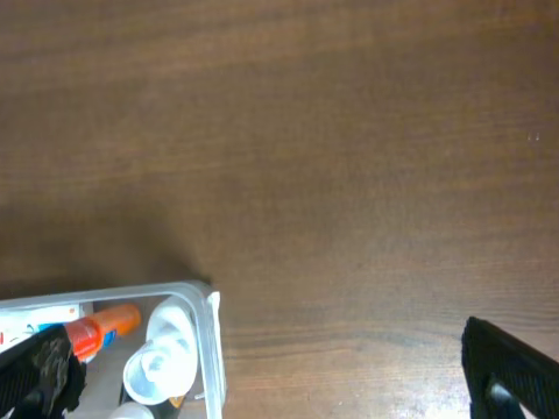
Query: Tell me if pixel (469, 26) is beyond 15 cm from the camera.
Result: Yes
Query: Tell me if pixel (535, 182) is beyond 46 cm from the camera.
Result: No
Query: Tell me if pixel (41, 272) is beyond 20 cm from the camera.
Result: Yes
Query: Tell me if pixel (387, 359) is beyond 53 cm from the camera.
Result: No
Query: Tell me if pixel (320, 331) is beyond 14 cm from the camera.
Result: Yes
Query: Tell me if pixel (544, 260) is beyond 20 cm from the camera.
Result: Yes
